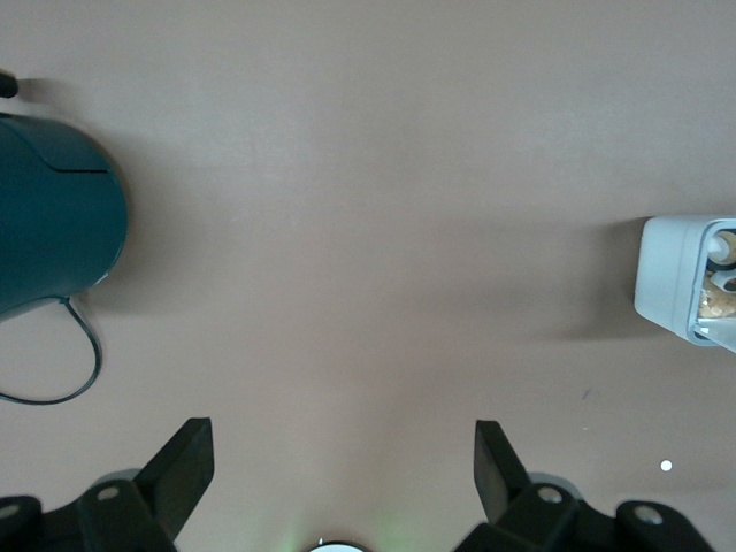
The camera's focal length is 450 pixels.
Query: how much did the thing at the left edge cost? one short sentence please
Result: i can't tell its price from a photo.
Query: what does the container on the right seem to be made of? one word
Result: plastic
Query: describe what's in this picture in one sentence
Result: a plain beige surface with a dark teal rounded object and a thin cord or loop on the left, a pale container with some things in it on the right, and two black gripper fingers at the bottom.
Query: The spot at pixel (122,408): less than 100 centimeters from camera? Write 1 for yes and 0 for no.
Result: 1
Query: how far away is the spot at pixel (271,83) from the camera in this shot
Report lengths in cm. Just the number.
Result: 56.1
